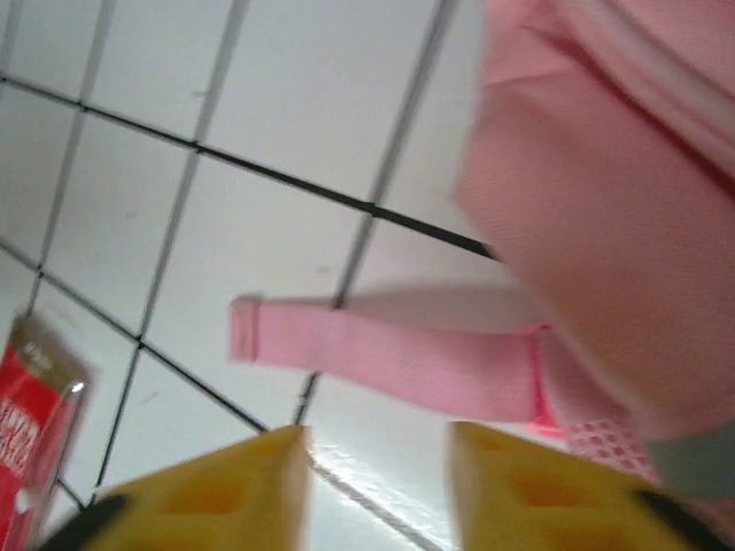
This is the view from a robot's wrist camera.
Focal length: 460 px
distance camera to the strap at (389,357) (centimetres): 16.1
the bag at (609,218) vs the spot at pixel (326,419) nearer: bag at (609,218)
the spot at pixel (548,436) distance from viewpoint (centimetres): 13.5
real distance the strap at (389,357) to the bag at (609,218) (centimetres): 8.2
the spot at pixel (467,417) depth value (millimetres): 148
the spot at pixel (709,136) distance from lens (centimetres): 11.7
